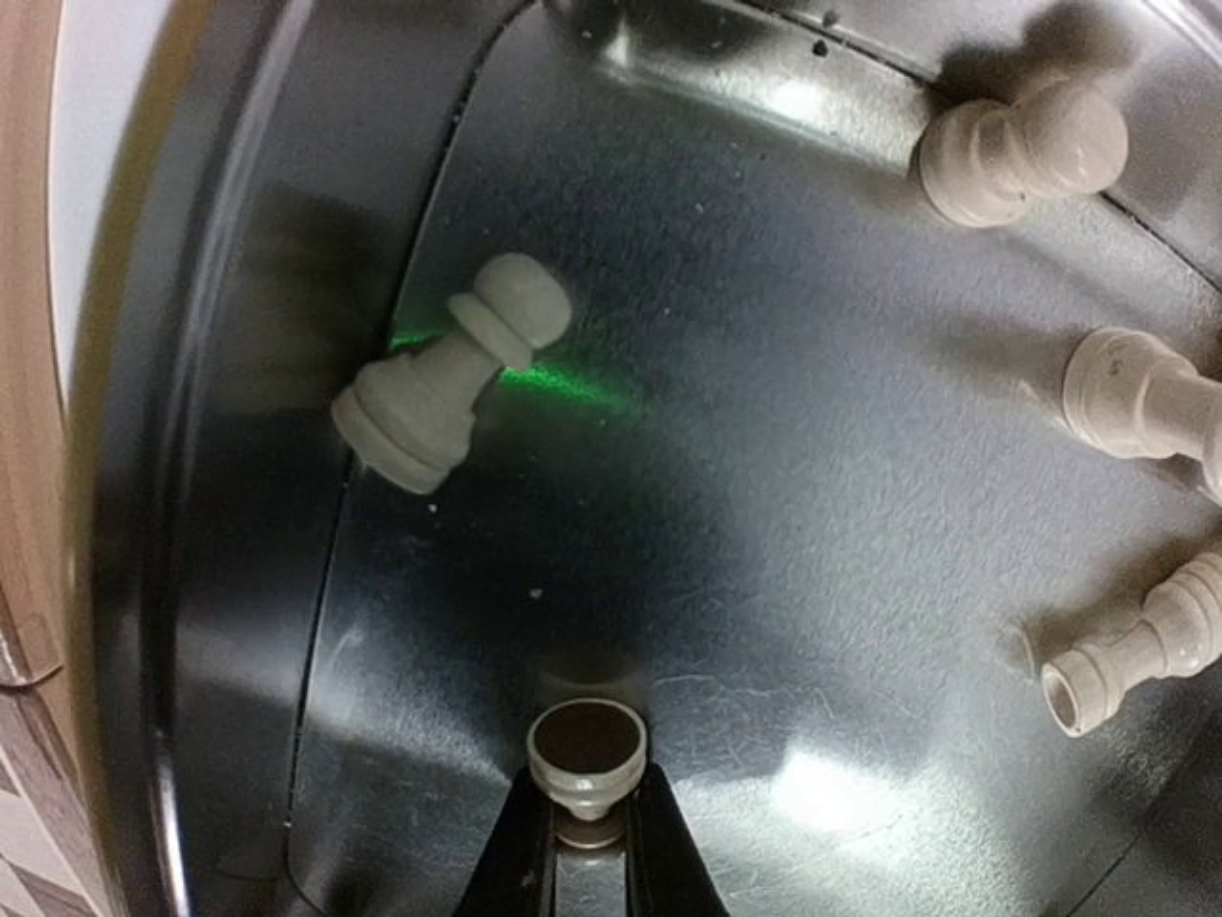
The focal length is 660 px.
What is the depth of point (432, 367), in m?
0.068
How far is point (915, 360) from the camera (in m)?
0.081
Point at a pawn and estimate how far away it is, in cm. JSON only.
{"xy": [405, 415], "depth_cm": 6.7}
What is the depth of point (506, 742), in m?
0.096
